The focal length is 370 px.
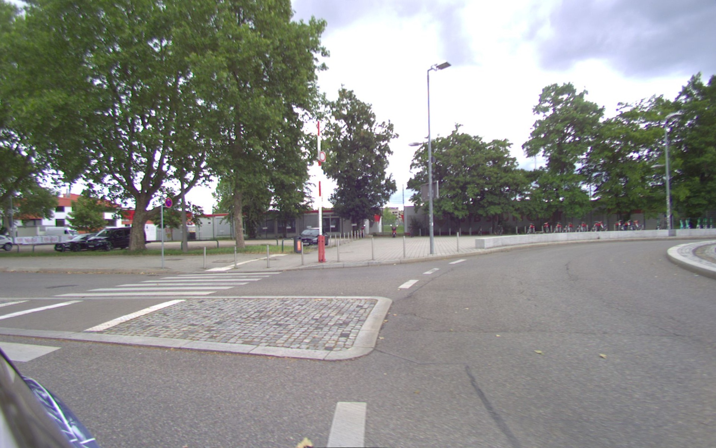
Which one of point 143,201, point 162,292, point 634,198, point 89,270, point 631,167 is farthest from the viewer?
point 631,167

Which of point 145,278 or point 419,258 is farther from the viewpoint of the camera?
point 419,258

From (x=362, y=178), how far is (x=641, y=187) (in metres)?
27.3

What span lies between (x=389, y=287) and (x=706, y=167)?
1581 inches

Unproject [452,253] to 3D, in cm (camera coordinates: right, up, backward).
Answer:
(502, -149, -1863)

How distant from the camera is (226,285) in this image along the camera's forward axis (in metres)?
11.5

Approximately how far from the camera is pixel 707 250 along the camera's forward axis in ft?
44.2

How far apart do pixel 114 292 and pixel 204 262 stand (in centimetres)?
900

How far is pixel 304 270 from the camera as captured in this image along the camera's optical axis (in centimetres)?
1454

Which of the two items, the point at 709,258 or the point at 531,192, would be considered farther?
the point at 531,192

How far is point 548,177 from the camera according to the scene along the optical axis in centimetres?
3753

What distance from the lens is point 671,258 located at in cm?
1239

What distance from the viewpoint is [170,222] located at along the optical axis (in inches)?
1873

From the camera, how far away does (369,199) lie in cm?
4104

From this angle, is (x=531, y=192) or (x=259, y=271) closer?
(x=259, y=271)

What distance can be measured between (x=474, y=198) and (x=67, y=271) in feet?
103

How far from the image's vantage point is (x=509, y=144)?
4007 cm

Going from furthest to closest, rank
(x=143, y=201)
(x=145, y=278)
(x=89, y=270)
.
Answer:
(x=143, y=201), (x=89, y=270), (x=145, y=278)

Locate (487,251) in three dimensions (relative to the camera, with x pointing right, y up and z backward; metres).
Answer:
(6.67, -1.39, -18.35)

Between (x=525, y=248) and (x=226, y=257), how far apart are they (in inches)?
693

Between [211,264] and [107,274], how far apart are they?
4.40m

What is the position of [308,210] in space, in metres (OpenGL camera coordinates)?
(-5.25, 1.36, -44.10)

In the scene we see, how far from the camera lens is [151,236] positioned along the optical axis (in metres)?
57.5
